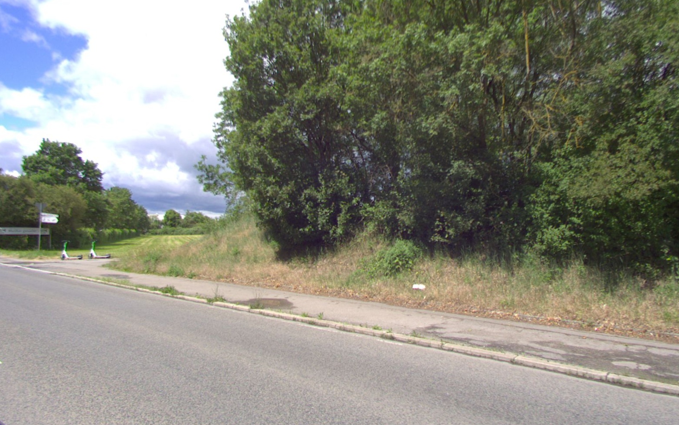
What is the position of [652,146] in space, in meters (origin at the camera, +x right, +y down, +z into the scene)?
(4.97, -1.01, 6.83)

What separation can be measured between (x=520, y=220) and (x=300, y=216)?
624 cm

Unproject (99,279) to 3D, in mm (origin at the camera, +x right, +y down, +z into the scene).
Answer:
(-8178, 2225, 14973)

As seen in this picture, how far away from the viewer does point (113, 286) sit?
13.6m

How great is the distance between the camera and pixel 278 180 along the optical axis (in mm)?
13641

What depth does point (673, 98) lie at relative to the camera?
710cm

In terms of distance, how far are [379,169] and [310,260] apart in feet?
11.3

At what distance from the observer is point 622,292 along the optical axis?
7348 millimetres

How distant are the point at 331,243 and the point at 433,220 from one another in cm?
362

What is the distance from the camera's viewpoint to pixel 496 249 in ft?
32.6

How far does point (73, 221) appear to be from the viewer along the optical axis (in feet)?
165

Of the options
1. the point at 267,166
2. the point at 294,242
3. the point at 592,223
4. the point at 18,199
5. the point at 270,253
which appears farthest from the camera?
the point at 18,199

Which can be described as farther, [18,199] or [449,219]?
[18,199]

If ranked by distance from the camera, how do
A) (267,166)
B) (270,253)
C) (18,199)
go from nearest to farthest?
1. (267,166)
2. (270,253)
3. (18,199)

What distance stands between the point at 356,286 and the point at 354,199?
12.1ft

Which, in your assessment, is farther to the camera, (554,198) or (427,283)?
(427,283)

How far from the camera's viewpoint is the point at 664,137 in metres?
6.92

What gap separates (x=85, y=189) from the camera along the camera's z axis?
6444cm

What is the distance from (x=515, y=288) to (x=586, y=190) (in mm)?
2298

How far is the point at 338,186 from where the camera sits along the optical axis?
12815mm

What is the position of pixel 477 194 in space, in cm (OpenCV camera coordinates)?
(352, -45, 1106)

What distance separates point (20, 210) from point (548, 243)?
5197cm
